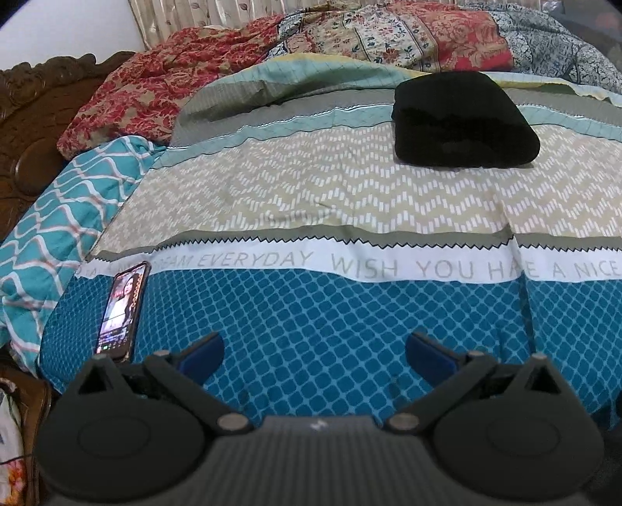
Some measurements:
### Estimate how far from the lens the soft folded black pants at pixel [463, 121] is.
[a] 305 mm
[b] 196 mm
a

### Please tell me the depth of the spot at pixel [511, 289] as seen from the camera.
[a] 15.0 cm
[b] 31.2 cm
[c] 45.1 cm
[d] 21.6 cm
d

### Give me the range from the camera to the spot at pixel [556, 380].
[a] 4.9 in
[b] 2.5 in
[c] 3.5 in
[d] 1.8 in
b

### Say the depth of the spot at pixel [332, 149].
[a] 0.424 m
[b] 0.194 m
a

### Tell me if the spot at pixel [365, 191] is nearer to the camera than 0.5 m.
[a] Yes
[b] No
a

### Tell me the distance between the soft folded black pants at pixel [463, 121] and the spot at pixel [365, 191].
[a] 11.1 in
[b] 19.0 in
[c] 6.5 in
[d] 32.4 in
c

